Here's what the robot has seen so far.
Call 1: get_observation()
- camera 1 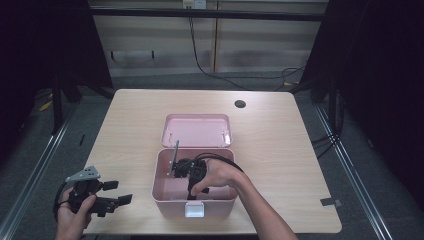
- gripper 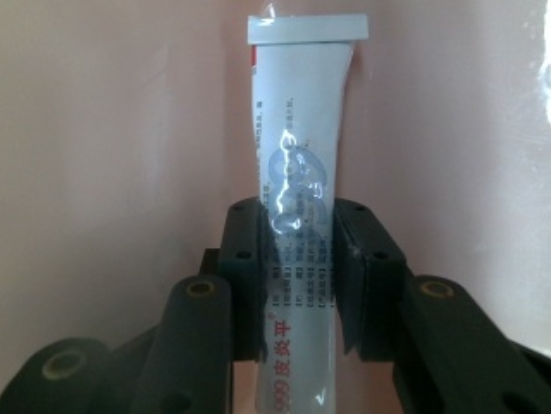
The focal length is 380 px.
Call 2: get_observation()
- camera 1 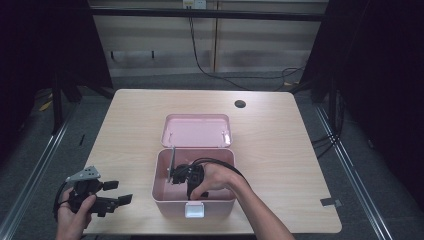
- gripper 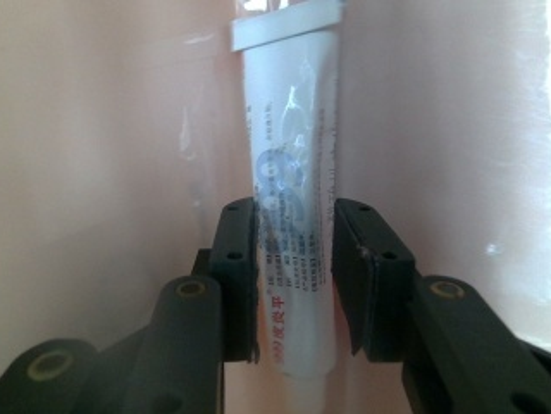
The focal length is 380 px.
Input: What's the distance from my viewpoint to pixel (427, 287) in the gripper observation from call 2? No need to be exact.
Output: 7 cm
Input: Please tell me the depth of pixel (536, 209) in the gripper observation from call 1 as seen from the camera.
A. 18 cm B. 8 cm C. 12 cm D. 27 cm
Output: C
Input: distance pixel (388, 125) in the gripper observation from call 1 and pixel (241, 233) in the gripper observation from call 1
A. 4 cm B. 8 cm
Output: B
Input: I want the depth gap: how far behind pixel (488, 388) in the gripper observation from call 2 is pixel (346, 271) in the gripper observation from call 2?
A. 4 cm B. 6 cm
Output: A
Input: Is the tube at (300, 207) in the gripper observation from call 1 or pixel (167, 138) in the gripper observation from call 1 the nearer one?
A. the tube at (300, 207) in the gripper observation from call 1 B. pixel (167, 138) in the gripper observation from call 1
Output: A
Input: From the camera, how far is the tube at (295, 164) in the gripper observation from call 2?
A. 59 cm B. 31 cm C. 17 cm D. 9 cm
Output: D
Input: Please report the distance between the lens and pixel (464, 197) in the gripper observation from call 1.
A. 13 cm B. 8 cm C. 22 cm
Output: A
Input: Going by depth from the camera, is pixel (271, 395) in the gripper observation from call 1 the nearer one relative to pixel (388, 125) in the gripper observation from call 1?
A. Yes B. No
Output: A
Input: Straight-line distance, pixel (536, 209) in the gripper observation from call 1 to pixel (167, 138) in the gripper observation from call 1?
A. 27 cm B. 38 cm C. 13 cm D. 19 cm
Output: C
